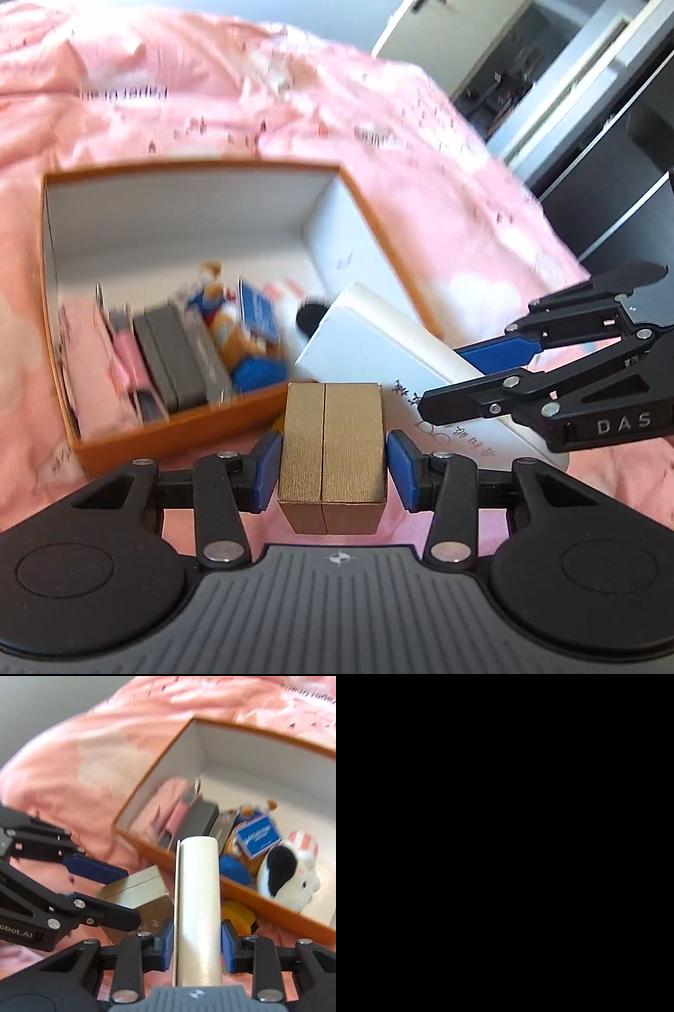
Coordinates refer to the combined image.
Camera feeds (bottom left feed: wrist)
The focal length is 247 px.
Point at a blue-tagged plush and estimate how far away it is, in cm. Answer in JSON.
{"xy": [255, 836], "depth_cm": 28.0}
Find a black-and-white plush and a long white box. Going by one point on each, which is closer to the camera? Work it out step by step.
Black-and-white plush: pixel (288, 875), depth ~ 24.4 cm
Long white box: pixel (199, 908), depth ~ 13.5 cm
Comparison: 13.5 < 24.4
Closer: long white box
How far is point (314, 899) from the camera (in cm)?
30.4
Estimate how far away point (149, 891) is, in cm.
17.2
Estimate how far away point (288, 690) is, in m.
0.527
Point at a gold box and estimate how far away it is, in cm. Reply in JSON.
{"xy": [137, 892], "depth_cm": 17.4}
